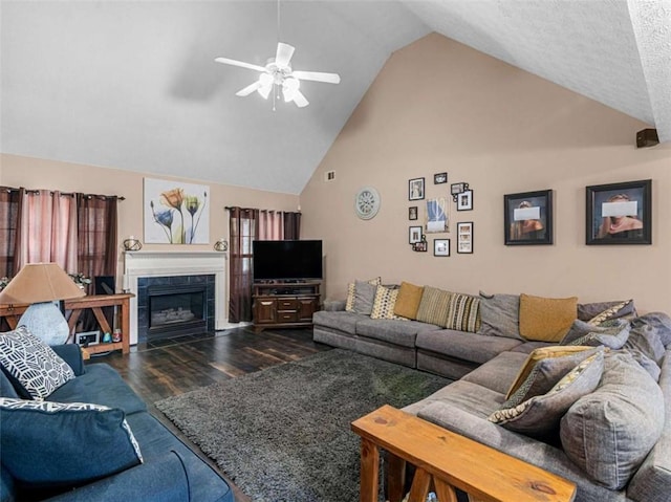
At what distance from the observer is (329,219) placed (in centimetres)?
613

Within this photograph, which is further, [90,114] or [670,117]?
[90,114]

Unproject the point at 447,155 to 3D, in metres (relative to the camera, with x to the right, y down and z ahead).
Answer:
(1.49, -1.28, 4.54)

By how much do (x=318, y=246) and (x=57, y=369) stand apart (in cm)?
397

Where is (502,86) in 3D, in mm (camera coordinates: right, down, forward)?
(1981, -1950, 4020)

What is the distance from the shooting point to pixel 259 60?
4.32 meters

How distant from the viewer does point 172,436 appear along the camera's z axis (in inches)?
64.2

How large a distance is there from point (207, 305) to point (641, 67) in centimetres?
568

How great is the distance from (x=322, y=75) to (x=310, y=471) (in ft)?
10.3

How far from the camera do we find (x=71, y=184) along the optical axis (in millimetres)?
4348

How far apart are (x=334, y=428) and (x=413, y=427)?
49.4 inches

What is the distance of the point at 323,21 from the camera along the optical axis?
4.14 meters

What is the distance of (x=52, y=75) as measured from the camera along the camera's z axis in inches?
138

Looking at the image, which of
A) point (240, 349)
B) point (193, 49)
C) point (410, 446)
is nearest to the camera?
point (410, 446)

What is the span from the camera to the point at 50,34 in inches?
126

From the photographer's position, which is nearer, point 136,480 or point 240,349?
point 136,480

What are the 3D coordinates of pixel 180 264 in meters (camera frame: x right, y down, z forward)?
(-2.39, 0.21, 5.24)

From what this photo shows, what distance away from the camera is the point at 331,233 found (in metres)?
6.09

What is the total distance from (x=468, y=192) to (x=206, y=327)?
4.48m

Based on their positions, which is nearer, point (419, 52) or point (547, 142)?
point (547, 142)

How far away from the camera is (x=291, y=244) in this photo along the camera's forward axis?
225 inches

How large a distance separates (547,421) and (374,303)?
11.3ft

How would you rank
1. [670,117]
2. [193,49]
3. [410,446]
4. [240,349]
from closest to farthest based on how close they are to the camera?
1. [410,446]
2. [670,117]
3. [193,49]
4. [240,349]
